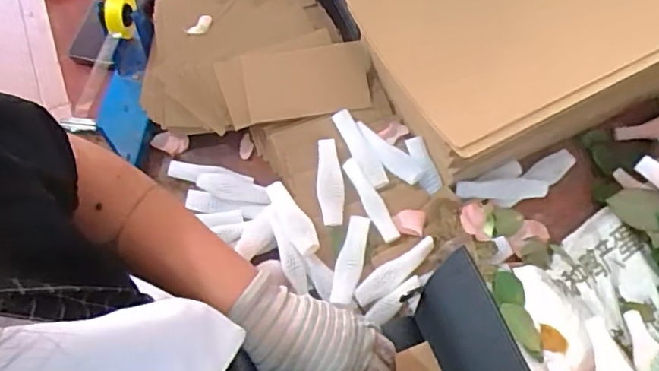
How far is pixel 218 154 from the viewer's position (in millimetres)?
706

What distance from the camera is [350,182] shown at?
64.0 centimetres

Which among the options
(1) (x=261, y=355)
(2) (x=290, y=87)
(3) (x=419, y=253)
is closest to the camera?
(1) (x=261, y=355)

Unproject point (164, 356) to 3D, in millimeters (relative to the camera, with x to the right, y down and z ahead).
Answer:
(-78, 80, 279)

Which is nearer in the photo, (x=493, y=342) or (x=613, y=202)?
(x=493, y=342)

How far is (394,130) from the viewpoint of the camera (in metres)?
0.67

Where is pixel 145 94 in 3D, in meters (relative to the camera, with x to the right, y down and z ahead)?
(-0.207, -0.102, 0.667)

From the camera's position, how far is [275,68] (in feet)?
2.20

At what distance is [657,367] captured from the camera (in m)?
0.54

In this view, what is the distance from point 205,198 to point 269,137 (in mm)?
98

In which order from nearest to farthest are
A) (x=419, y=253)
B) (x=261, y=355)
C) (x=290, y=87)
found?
(x=261, y=355)
(x=419, y=253)
(x=290, y=87)

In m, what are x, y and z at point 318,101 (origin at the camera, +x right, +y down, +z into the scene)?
(-0.012, -0.094, 0.667)

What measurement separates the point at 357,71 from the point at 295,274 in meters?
0.25

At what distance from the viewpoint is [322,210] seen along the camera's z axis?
628 millimetres

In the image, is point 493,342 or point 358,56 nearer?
point 493,342

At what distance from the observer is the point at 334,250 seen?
2.002ft

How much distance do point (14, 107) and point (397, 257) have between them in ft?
1.20

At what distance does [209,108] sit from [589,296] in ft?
1.48

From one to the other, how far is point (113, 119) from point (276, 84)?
8.08 inches

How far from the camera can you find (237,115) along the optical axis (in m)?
0.66

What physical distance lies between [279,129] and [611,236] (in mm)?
386

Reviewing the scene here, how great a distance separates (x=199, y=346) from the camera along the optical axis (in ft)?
0.97

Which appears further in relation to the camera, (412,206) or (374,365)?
(412,206)
